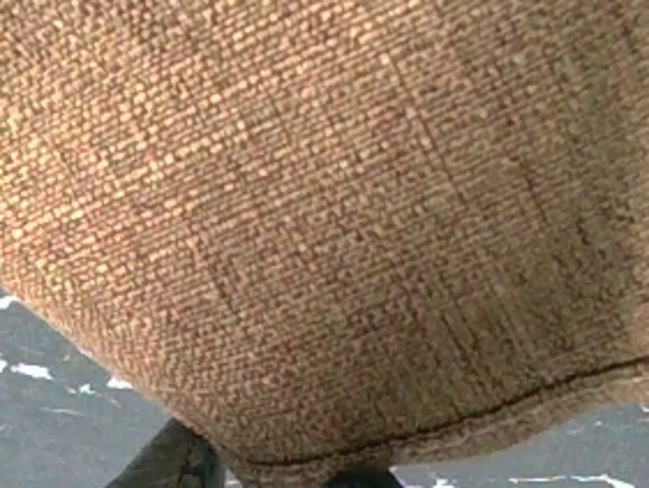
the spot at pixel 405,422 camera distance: 10.9 centimeters
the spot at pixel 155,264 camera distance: 9.9 centimeters
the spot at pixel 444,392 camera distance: 10.5 centimeters
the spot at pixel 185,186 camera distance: 9.3 centimeters
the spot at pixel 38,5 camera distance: 8.6 centimeters
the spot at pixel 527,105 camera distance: 8.7 centimeters
